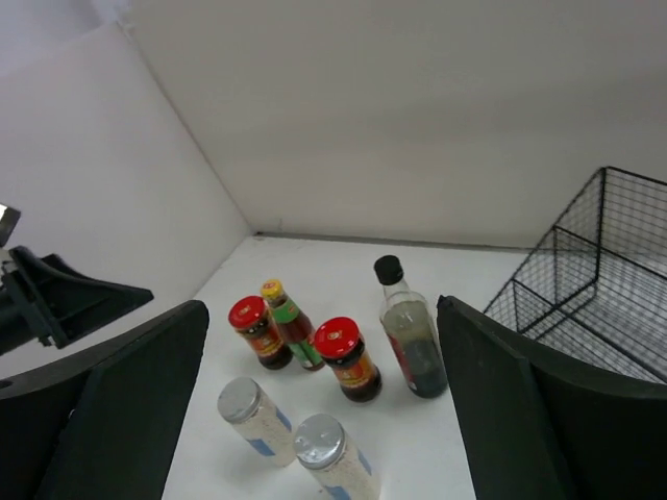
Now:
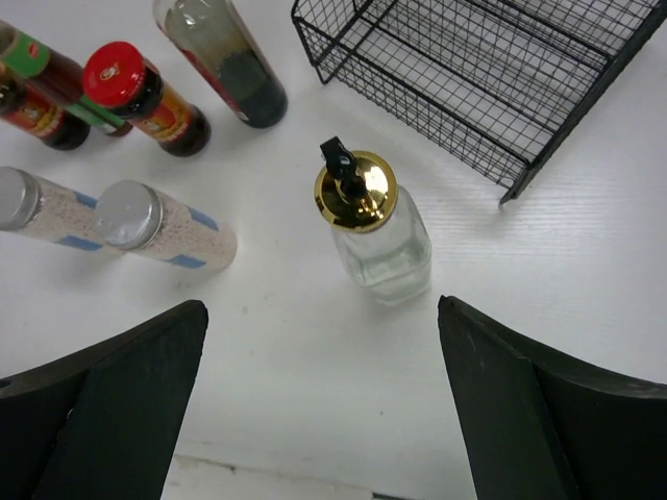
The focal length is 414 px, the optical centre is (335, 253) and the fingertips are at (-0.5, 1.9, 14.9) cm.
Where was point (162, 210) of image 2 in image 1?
[344, 446]
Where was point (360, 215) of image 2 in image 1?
out of view
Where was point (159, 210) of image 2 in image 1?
[343, 445]
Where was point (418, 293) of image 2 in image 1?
out of view
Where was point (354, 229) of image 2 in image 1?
out of view
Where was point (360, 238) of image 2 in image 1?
out of view
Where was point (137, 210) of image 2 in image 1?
[328, 440]
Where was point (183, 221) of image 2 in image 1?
[353, 459]
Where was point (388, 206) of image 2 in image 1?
out of view
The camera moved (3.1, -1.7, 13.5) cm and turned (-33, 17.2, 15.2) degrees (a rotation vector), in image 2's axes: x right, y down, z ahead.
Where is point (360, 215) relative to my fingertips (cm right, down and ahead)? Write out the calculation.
Match in image 1: out of view, so can't triangulate
Depth ≈ 17.3 cm
Right of the camera = (x - centre x) × depth / focal length = (360 - 335) × 17.3 / 414 = 1.0 cm
Down from the camera = (y - centre y) × depth / focal length = (215 - 253) × 17.3 / 414 = -1.6 cm
From the fingertips = (right, down, depth) - fingertips = (1.0, -1.6, 17.3) - (-0.5, 1.9, 14.9) = (1.5, -3.5, 2.4) cm
Between the fingers? no
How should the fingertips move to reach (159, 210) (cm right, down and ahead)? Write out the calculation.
Match in image 1: (343, 445)
Lens distortion: small
With the camera's turn undone = (343, 445) rotated by (33, -17.2, -15.2) degrees = (235, 205)
Parallax in x = 235 - 159 = 76 px
Pixels from centre = 235 - 335 = -100 px
Depth = (focal length × move right - pixels from centre × move ahead) / parallax = (414 × 3.1 - (-100) × 13.5) / 76 = (1283.4 - (-1350)) / 76 = 2633.4 / 76 = 34.6 cm
Right of the camera = (x - centre x) × depth / focal length = (159 - 335) × 34.6 / 414 = -14.7 cm
Down from the camera = (y - centre y) × depth / focal length = (210 - 253) × 34.6 / 414 = -3.6 cm
From the fingertips = (right, down, depth) - fingertips = (-14.7, -3.6, 34.6) - (-0.5, 1.9, 14.9) = (-14.2, -5.5, 19.7) cm
Between the fingers? no
